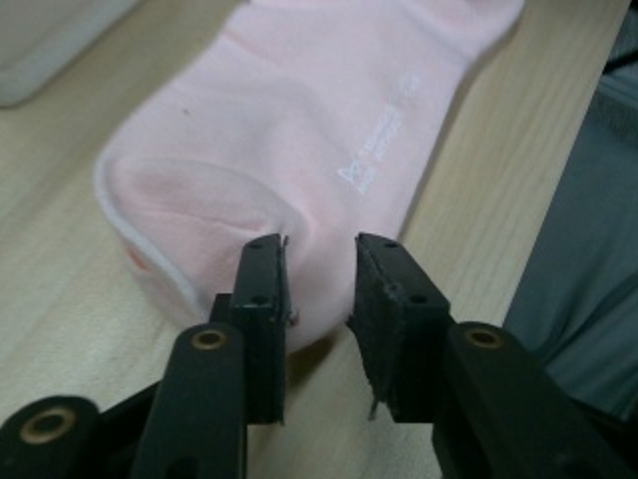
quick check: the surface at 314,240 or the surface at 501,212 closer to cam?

surface at 314,240

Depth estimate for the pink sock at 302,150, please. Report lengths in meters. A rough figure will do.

0.12

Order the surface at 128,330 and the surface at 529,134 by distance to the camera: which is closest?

surface at 128,330

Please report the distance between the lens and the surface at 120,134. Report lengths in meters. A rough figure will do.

0.12

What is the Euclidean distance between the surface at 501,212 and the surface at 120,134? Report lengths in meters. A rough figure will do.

0.12

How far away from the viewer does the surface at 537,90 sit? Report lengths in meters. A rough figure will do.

0.17

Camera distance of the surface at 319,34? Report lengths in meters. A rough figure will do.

0.15

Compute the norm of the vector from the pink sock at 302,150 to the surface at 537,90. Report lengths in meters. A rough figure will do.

0.10

